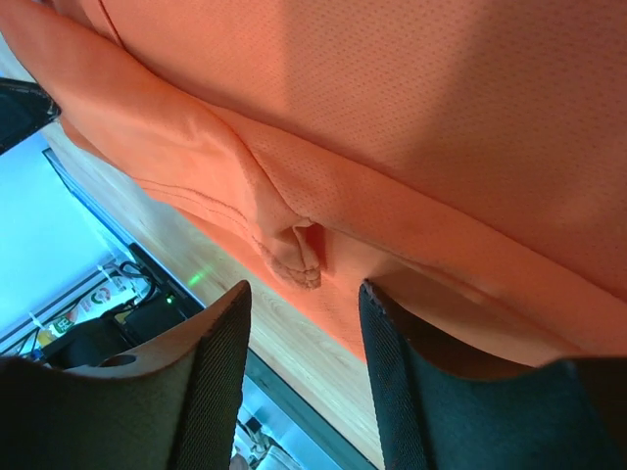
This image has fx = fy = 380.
Between the point at 344,344 and the point at 513,305, what's closest to the camera?
The point at 513,305, by the look of it.
What's the z-distance of the point at 96,201 from the camera? (in cm) No need to be exact.
Around 51 cm.
Okay, the point at 560,334 versus the point at 244,64: which one's closer to the camera?
The point at 560,334 is nearer.
In three-dimensional space, how far apart are the point at 419,114 and the point at 96,201? (in cm) No need to be exact.
Around 53 cm, point to point.
